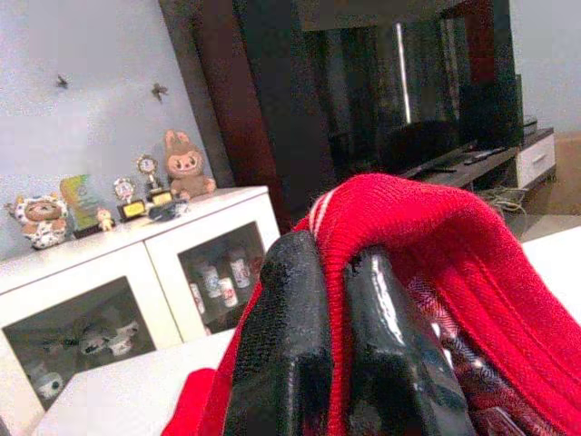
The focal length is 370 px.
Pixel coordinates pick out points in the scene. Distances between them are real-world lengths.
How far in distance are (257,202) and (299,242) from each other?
3.240 ft

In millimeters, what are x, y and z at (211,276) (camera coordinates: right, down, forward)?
(-223, 162, 1007)

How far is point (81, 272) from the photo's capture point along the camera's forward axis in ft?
2.656

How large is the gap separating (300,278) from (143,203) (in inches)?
45.82

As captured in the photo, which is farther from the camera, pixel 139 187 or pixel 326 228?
pixel 139 187

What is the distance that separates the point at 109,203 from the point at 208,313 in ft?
1.611

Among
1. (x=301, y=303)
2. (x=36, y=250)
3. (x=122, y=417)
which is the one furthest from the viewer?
(x=36, y=250)

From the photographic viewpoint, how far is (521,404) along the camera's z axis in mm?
89

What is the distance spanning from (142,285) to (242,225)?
30.3 centimetres

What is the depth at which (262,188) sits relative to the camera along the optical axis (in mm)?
1077

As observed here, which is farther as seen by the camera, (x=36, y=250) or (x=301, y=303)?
(x=36, y=250)

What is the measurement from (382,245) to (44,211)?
1192mm

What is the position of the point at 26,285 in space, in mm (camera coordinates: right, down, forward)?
(-551, 141, 754)

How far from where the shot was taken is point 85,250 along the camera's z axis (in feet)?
2.828

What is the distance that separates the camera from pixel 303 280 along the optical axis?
0.223 feet

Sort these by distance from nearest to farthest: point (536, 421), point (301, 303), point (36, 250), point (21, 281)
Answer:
point (301, 303), point (536, 421), point (21, 281), point (36, 250)

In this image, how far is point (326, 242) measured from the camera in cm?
7.8

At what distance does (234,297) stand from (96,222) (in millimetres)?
454

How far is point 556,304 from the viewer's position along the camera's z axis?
10.1 cm

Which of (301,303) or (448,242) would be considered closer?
(301,303)

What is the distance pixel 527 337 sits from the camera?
9.7 cm

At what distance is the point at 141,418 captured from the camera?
0.509 metres

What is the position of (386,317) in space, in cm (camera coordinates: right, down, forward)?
(1.6, 1.7, 6.4)
